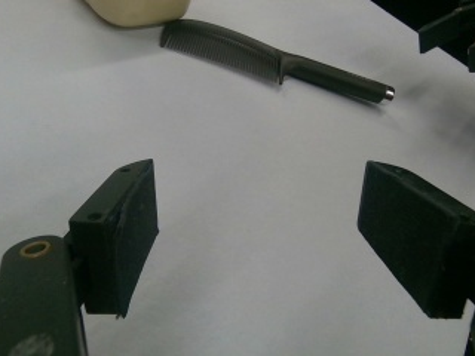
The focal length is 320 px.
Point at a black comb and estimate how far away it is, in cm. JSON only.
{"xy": [198, 39], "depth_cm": 27.1}
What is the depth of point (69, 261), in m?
0.065
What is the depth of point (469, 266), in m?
0.071
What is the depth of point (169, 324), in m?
0.141
